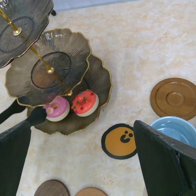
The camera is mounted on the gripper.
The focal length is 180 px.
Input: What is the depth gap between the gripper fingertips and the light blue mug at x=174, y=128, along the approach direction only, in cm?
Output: 10.1
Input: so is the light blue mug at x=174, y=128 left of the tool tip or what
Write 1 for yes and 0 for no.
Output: 0
